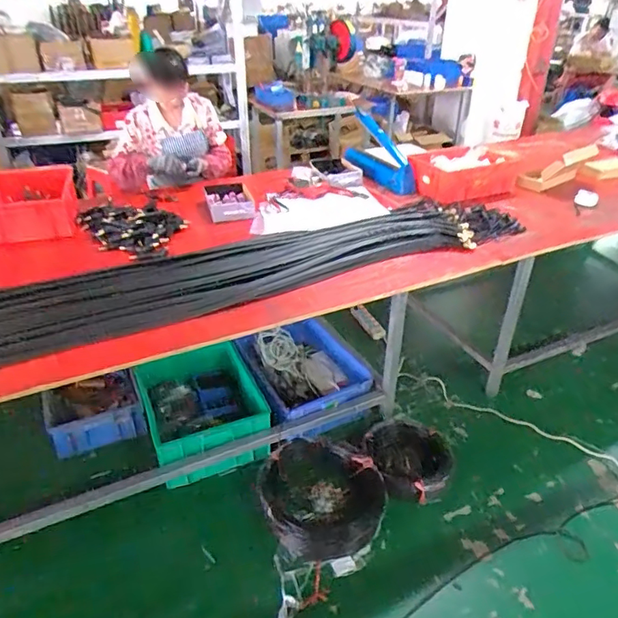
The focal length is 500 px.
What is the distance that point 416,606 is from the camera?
1.45 m

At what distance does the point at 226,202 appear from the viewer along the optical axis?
2.08 meters

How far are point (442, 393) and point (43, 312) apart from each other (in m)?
1.63

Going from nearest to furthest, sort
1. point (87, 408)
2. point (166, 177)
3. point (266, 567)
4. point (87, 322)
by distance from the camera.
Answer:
point (87, 322) < point (266, 567) < point (87, 408) < point (166, 177)

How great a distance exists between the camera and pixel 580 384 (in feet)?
7.13

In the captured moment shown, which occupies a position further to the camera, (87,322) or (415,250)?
(415,250)

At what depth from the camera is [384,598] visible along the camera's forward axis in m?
1.48

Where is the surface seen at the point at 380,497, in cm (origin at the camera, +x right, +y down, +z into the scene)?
(24.4, 63.8, 170.8)

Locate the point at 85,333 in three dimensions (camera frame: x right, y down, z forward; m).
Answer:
(-0.581, 0.065, 1.313)

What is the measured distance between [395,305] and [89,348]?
3.516 ft

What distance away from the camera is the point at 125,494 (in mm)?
1637

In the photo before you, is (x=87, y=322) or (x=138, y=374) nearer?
(x=87, y=322)

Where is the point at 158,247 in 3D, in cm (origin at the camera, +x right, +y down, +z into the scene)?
(-52.8, -21.4, 177.1)

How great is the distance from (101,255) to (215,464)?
33.30 inches

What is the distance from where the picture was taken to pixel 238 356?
208.2 cm

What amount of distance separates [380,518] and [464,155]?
1.52 meters

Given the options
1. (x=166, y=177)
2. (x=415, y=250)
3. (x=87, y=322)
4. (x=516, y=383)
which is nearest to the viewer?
(x=87, y=322)

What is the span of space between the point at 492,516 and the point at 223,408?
1049 mm

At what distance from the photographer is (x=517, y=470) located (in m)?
1.85

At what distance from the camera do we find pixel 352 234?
1.71 m

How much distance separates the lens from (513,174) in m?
2.19

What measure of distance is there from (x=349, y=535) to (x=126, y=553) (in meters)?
0.69
